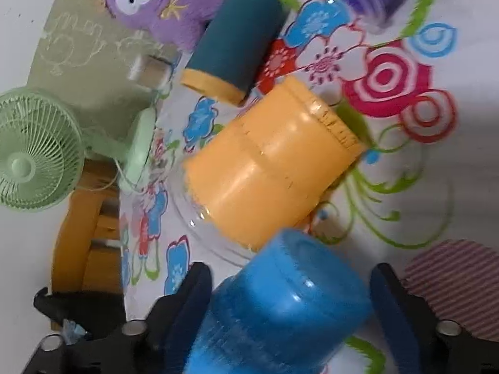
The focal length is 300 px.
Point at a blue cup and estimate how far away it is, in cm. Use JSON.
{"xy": [277, 321], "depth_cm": 9.7}
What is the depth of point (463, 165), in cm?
11.2
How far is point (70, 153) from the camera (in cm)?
37.9
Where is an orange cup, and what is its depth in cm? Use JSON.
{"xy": [269, 167], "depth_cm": 12.4}
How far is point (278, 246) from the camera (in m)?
0.107
